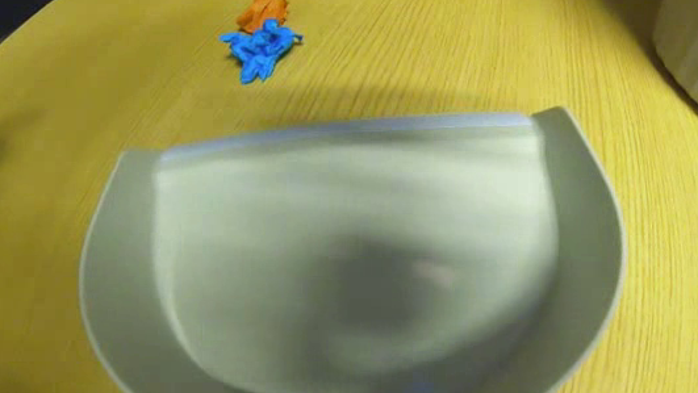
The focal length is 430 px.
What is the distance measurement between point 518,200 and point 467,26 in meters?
0.162

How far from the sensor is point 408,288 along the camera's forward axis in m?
0.160

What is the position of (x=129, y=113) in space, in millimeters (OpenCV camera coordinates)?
(-143, -66, 246)

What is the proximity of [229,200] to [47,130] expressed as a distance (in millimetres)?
193

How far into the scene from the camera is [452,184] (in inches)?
7.15

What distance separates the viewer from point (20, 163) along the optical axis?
0.241 meters

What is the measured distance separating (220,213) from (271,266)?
0.040 meters

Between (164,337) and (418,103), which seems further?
(418,103)

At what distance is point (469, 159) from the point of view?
186mm

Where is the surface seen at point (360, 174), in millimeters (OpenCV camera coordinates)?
(5, -12, 190)

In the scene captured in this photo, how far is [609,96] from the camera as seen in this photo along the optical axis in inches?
8.61

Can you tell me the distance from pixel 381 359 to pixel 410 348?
12mm

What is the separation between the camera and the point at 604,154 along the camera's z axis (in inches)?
7.64

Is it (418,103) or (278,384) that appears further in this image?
(418,103)

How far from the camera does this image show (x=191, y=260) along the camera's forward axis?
0.178 metres

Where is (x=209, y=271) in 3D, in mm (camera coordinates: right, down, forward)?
(-61, 36, 174)

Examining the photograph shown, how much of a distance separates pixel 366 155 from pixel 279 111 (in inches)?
2.60

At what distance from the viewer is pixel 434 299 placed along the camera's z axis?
15.6 cm

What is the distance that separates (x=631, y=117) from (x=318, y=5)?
0.232 meters

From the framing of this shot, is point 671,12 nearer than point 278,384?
No

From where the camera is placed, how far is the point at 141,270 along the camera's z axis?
6.72 inches
